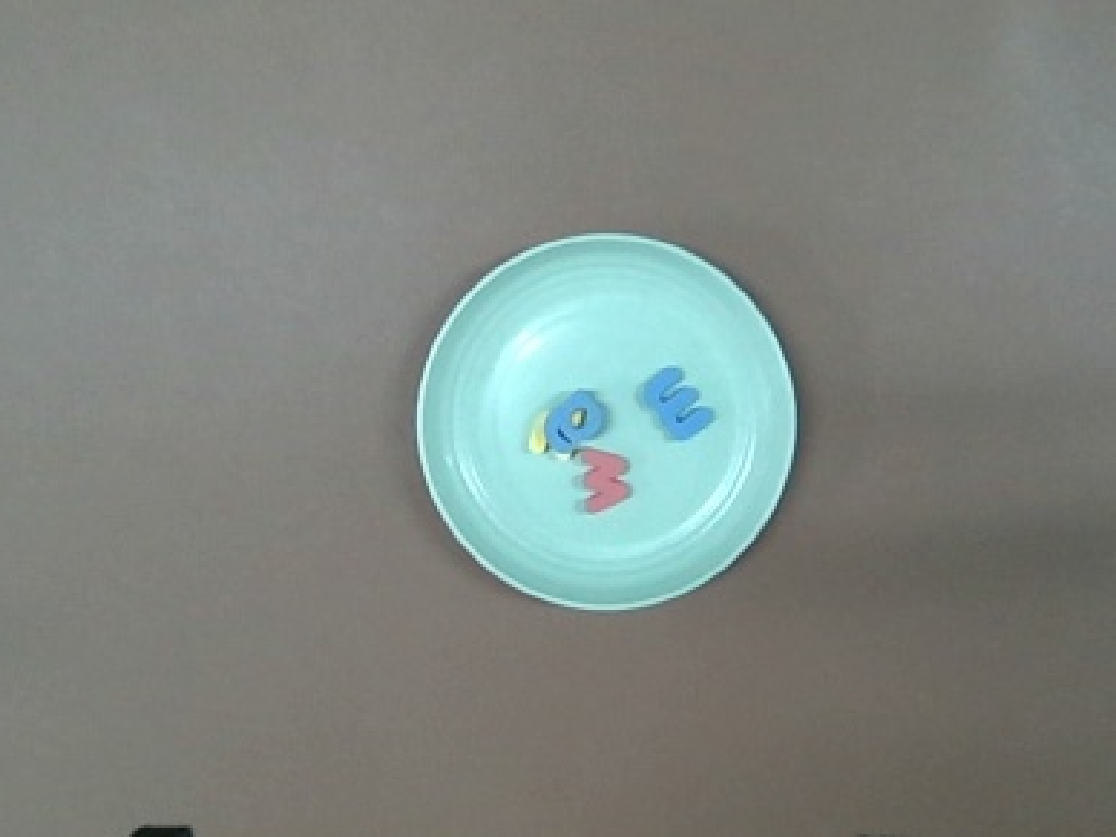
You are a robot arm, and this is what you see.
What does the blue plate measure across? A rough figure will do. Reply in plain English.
The blue plate: about 0.20 m.
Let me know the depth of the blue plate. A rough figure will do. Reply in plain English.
0.60 m, roughly.
